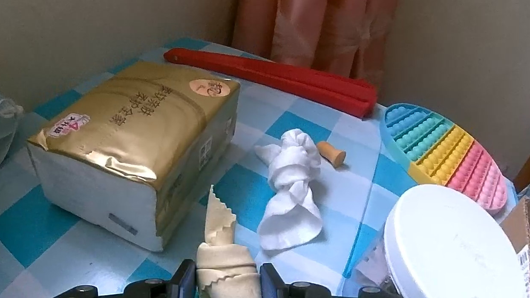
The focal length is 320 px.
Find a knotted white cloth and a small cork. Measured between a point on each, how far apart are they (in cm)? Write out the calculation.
Knotted white cloth: at (293, 187), depth ~ 20.7 cm
Small cork: at (331, 155), depth ~ 26.7 cm
Difference across the image ~ 5.5 cm
Depth difference = 26.7 - 20.7 = 6.0 cm
Total distance = sqrt(difference across the image**2 + depth difference**2) = sqrt(5.5**2 + 6.0**2) = 8.1 cm
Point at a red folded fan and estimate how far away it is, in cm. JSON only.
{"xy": [274, 76], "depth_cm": 35.7}
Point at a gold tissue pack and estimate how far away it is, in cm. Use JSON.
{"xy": [142, 147], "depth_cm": 16.1}
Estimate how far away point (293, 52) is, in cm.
46.2
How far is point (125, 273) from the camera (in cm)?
17.3
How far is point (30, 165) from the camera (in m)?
0.221
